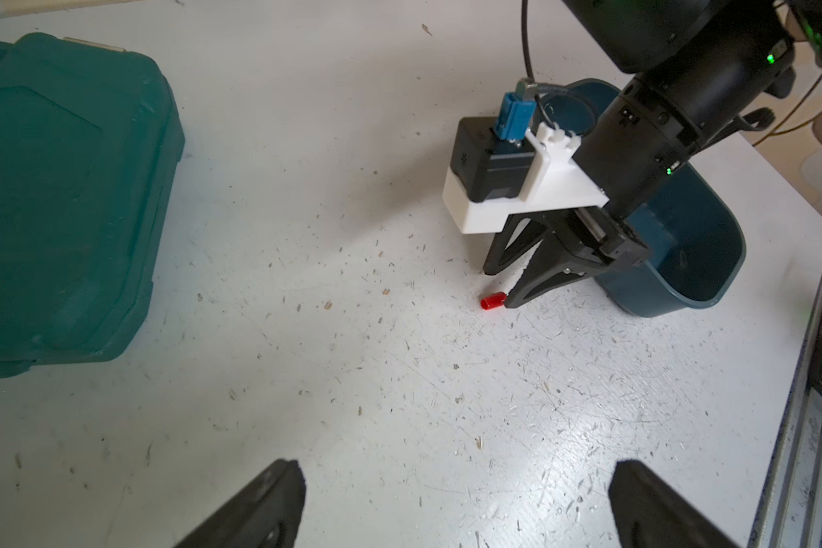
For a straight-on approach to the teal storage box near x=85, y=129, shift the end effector 0.215 m left and 0.079 m up.
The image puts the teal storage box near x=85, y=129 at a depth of 0.189 m.
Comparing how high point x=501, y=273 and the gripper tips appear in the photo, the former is higher.
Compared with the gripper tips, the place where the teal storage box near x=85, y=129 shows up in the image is higher.
